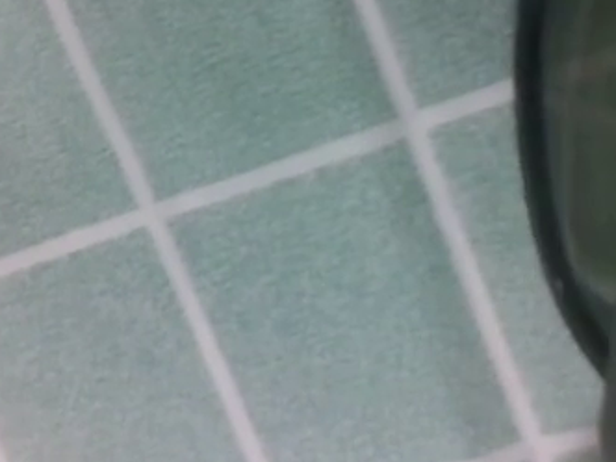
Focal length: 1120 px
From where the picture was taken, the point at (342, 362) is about 164mm away.
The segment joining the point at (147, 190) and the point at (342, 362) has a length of 38mm.
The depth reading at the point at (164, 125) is 160mm.
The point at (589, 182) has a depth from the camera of 149mm.
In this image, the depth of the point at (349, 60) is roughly 152mm.
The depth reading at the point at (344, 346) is 164mm.
